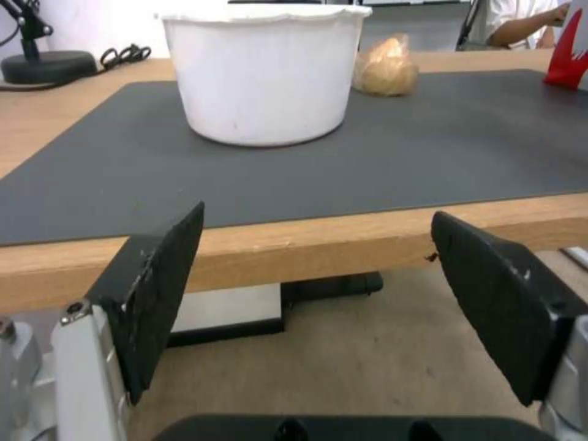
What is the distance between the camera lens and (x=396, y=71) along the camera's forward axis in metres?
0.43

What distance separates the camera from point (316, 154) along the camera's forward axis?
30.1 centimetres

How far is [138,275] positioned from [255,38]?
20.9cm

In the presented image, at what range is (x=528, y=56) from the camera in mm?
771

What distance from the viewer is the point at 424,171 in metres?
0.28

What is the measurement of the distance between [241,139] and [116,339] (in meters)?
0.24

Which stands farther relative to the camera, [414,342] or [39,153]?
[414,342]

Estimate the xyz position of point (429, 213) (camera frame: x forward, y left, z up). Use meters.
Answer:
(0.233, -0.107, 0.005)

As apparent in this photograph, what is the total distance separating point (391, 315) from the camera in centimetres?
120.5

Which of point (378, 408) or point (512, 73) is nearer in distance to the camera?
point (512, 73)

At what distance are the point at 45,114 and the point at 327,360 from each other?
944mm

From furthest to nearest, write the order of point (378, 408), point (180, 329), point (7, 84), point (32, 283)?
1. point (180, 329)
2. point (378, 408)
3. point (7, 84)
4. point (32, 283)

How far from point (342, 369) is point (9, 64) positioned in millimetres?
1043

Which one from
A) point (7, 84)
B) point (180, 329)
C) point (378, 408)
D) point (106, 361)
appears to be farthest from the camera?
point (180, 329)

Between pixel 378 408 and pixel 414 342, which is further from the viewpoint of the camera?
pixel 414 342

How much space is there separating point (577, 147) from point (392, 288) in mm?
1051

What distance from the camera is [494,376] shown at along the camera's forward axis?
1.02m

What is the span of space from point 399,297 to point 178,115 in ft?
3.73

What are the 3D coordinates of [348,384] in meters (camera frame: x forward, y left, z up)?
(0.999, -0.186, -0.415)

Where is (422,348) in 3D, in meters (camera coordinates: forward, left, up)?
(1.099, -0.481, -0.356)

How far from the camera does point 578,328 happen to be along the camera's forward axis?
0.07 metres

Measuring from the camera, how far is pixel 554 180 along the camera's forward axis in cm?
26.6

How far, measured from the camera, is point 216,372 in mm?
1032
